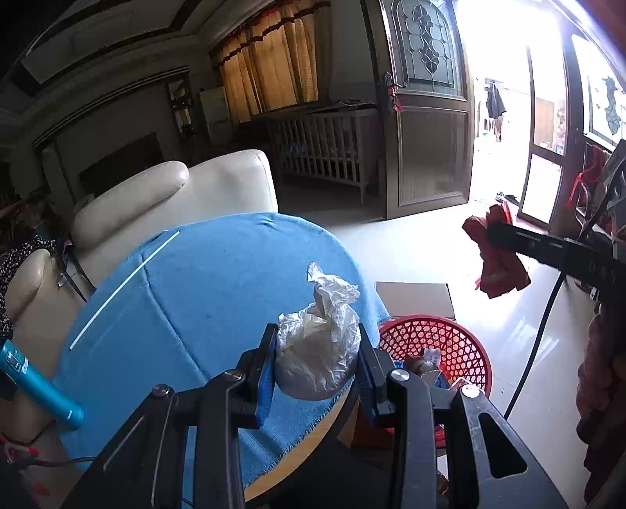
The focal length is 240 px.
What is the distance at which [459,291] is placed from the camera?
3.765ft

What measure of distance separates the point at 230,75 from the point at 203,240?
165.78 inches

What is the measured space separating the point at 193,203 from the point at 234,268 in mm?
457

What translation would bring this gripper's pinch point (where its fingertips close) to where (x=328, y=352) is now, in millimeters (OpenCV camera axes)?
(6, -3, -42)

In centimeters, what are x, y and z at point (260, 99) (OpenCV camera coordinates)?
(-79.5, -258.9, 295.5)

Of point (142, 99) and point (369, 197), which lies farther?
point (142, 99)

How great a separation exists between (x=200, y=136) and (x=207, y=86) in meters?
1.062

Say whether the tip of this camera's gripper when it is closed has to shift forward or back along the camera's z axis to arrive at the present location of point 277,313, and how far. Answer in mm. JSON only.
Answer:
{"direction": "forward", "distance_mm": 288}

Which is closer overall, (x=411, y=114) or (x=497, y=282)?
(x=497, y=282)

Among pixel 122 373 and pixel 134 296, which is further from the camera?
pixel 134 296

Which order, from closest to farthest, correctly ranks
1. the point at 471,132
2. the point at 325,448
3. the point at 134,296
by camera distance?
the point at 325,448, the point at 134,296, the point at 471,132

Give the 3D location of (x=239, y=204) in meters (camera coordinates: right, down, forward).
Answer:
(-0.299, -0.260, 0.922)

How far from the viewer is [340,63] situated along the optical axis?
1.866 metres

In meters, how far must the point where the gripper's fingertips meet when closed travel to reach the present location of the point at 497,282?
0.137

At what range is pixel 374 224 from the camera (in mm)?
1778

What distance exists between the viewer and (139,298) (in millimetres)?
503

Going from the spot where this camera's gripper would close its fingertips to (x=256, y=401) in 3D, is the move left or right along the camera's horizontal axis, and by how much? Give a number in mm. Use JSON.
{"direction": "left", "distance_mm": 19}

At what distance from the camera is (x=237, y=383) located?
7.5 cm

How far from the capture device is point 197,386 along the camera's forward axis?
0.314 meters

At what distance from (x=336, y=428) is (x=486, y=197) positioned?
8.660 feet

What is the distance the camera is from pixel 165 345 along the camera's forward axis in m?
0.382

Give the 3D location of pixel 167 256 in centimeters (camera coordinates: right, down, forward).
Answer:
(-45.0, -3.9, 64.6)

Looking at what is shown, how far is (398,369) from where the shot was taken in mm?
81

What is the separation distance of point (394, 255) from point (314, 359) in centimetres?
146.7

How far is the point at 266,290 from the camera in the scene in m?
0.468

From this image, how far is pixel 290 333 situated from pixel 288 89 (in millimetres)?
3421

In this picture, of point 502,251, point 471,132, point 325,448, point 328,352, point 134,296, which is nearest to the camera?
point 328,352
